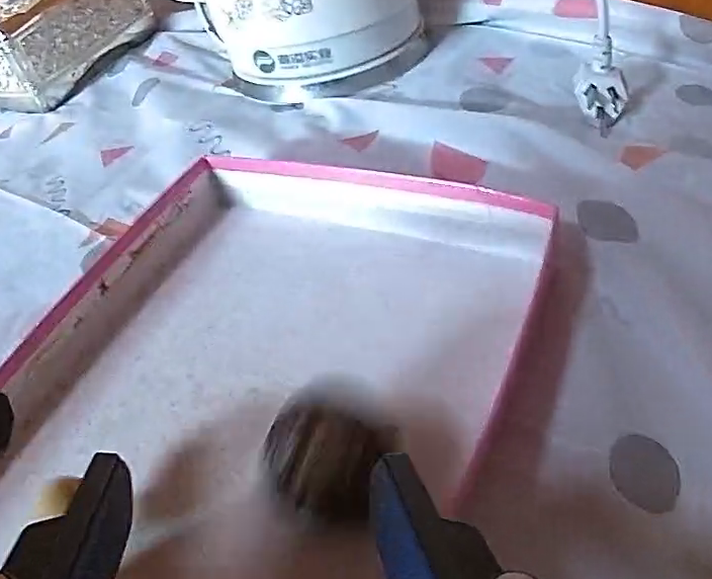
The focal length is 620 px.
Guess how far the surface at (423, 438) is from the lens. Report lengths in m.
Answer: The surface at (423, 438) sits about 0.21 meters away.
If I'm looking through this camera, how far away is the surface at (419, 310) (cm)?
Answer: About 25 centimeters from the camera.
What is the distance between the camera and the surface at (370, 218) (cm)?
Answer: Roughly 29 centimeters.
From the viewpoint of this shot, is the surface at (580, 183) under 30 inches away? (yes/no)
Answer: yes
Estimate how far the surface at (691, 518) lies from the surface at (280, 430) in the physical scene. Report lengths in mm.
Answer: Straight line: 141 millimeters.
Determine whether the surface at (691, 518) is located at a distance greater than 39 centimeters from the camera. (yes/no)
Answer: no
